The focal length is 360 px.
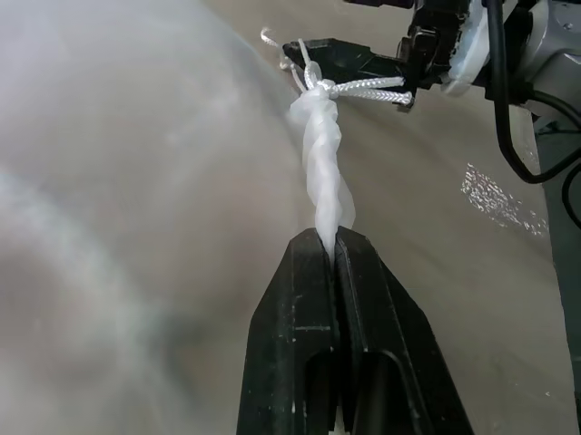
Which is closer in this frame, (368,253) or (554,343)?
(368,253)

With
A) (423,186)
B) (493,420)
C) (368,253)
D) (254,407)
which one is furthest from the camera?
(423,186)

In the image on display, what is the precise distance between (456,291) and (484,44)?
0.432ft

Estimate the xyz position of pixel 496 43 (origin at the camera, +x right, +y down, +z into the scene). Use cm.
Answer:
(10.2, -8.8, 17.5)

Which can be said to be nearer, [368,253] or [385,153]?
[368,253]

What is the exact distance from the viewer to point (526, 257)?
247 mm

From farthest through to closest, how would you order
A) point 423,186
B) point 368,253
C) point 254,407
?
point 423,186, point 368,253, point 254,407

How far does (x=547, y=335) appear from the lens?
21.5 centimetres

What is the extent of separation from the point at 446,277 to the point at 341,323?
154mm

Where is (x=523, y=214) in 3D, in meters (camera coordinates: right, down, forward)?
(0.180, -0.003, 0.273)

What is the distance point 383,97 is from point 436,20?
0.044 metres

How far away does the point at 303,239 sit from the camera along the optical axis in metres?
0.083

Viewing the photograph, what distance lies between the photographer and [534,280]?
0.238 m

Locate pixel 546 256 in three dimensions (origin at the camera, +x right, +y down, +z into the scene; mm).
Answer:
(187, 28, 259)

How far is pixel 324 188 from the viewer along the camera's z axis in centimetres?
9.7

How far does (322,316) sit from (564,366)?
0.738 feet

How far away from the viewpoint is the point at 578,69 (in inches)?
7.32

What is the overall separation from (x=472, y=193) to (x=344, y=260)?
8.50 inches

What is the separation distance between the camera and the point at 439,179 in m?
0.240

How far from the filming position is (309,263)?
73mm

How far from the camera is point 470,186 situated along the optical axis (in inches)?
10.07

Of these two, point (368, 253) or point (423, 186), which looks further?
point (423, 186)

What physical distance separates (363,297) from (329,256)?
0.017 metres
